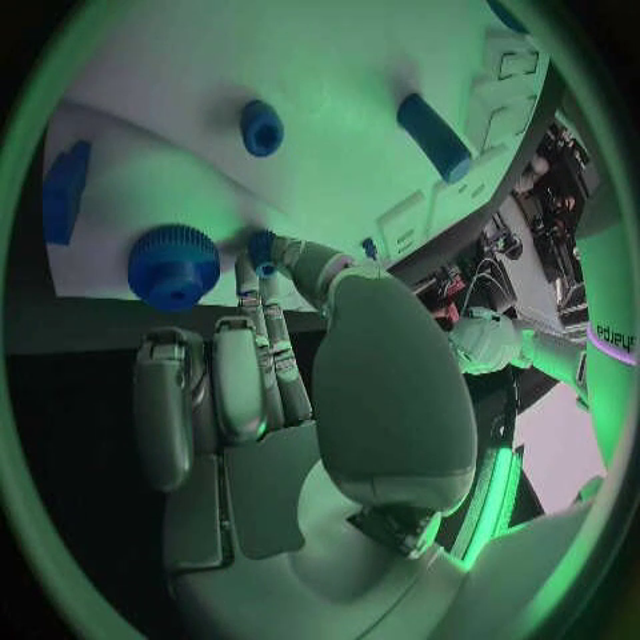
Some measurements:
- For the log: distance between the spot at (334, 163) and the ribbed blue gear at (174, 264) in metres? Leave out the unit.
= 0.100
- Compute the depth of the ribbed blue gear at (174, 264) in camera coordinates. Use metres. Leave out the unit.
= 0.084
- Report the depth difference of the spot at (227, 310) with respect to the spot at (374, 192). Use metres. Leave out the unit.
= 0.069
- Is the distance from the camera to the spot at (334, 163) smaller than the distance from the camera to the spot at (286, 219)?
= yep
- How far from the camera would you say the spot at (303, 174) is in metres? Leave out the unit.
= 0.080
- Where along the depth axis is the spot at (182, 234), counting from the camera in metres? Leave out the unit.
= 0.081
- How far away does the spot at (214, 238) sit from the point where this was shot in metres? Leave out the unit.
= 0.101
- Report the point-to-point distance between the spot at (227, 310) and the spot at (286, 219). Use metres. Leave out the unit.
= 0.117
